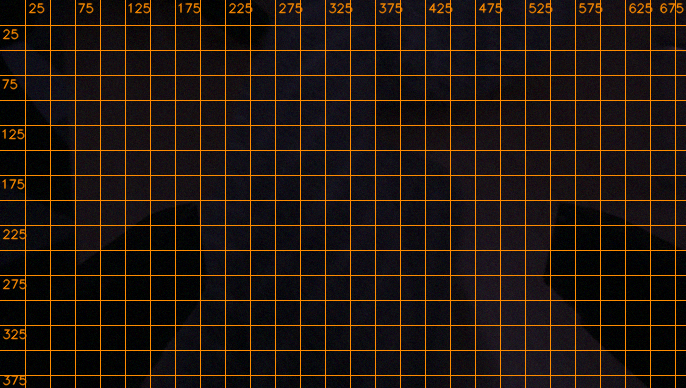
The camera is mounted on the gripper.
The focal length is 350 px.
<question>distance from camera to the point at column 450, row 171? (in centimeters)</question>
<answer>15.8 centimetres</answer>
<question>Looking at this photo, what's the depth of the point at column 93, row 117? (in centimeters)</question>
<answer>18.6 centimetres</answer>
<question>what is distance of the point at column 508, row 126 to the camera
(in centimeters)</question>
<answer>16.4 centimetres</answer>
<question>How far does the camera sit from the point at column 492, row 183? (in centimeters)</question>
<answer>15.5 centimetres</answer>
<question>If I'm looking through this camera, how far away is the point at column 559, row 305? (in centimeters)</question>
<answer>13.6 centimetres</answer>
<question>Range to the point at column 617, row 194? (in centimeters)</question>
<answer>14.9 centimetres</answer>
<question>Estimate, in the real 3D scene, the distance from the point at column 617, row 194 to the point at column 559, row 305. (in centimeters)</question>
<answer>5.6 centimetres</answer>
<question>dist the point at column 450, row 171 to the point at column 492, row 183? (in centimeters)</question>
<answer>1.9 centimetres</answer>
